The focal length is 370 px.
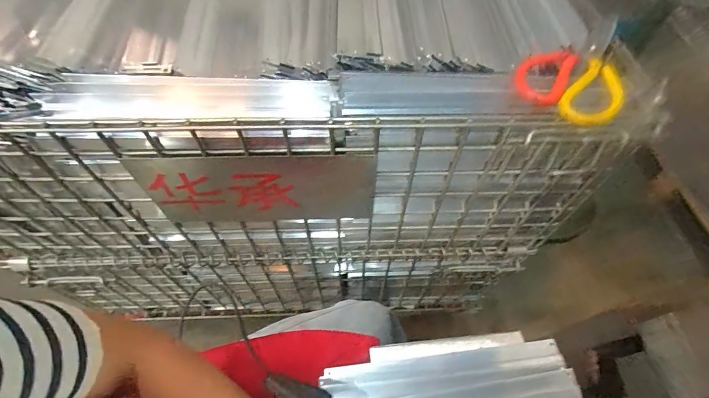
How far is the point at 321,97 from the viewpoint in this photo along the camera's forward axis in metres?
0.425

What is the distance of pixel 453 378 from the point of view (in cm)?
48.5

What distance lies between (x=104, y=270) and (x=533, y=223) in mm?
797

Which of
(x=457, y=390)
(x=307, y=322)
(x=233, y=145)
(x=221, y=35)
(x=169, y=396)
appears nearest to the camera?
(x=169, y=396)

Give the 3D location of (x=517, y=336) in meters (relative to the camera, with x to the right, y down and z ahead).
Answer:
(0.243, 0.205, 0.544)

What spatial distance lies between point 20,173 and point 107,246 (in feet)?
0.630

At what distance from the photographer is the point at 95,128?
0.386 metres

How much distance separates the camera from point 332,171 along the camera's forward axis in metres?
0.457

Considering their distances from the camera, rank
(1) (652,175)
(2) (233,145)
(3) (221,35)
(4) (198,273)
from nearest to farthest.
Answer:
(2) (233,145) < (3) (221,35) < (4) (198,273) < (1) (652,175)

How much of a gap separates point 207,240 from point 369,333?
1.019 ft

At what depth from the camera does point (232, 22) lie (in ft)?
2.027

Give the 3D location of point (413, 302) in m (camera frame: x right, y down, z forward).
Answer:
(0.151, 0.268, 0.942)

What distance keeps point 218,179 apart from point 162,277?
0.415m

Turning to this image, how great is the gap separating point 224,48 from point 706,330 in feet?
2.621

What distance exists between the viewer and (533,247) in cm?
66.6

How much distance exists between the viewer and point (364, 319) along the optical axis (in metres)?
0.583

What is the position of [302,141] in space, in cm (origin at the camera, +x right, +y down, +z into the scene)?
(-6.1, -6.7, 42.7)

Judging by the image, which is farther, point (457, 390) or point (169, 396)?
point (457, 390)

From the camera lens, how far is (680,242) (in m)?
1.121

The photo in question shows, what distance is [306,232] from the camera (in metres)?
0.610

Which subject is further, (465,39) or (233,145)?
(465,39)

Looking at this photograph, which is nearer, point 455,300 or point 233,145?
point 233,145

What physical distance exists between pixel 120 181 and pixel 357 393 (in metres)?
0.420
